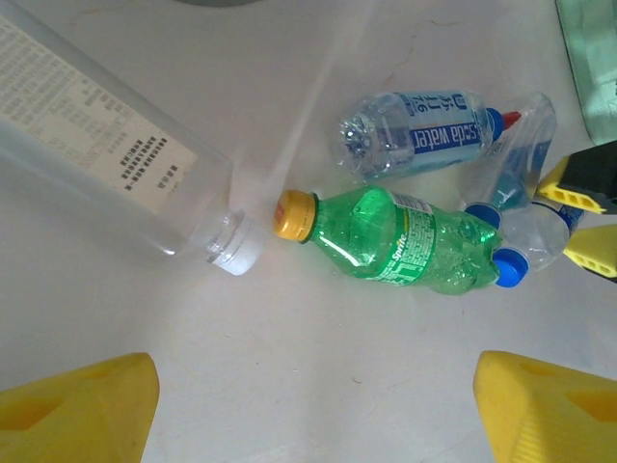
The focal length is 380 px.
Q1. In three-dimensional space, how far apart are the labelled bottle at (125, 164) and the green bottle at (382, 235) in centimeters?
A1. 14.1

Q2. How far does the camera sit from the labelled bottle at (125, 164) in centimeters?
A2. 15.1

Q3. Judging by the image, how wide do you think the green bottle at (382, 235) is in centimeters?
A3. 5.5

